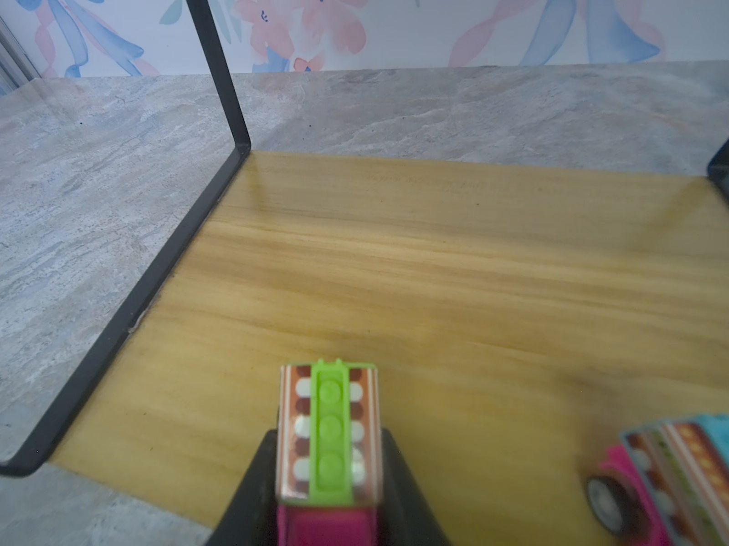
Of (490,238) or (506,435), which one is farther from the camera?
(490,238)

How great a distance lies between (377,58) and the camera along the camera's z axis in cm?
34.9

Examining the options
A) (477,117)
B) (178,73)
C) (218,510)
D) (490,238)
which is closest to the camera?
(218,510)

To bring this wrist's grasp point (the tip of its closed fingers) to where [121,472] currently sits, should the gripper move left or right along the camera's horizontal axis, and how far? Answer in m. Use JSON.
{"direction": "left", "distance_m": 0.073}

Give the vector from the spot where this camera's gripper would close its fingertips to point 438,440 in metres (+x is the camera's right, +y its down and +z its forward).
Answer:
(0.037, 0.003, 0.015)

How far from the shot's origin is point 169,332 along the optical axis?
131 millimetres

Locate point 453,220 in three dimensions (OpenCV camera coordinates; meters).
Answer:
(0.046, -0.026, 0.173)

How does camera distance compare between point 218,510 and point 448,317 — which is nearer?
point 218,510

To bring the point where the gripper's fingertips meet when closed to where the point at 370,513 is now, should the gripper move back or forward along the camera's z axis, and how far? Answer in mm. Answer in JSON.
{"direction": "back", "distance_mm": 23}

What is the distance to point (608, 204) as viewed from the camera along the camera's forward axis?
179mm

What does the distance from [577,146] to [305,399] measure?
0.251 m

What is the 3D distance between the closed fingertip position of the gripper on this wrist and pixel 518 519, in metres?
0.060

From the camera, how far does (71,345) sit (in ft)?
0.454

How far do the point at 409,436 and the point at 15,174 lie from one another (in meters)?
0.370

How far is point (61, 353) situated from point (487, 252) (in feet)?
0.711

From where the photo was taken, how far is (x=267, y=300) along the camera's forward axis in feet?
0.465

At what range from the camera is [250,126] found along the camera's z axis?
267mm

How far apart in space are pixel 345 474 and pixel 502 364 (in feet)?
0.260

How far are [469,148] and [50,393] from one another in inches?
11.09

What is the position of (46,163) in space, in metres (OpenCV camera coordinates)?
(-0.286, -0.094, 0.241)

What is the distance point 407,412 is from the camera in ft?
0.371

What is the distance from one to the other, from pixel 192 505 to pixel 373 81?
340 millimetres

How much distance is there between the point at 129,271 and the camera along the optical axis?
16.7 cm

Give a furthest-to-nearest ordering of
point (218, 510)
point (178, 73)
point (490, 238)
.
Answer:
point (178, 73) → point (490, 238) → point (218, 510)

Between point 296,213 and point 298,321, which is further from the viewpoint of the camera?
point 296,213

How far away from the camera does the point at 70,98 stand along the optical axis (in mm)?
323

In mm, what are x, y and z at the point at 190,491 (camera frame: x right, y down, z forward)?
(-59, 69, 96)
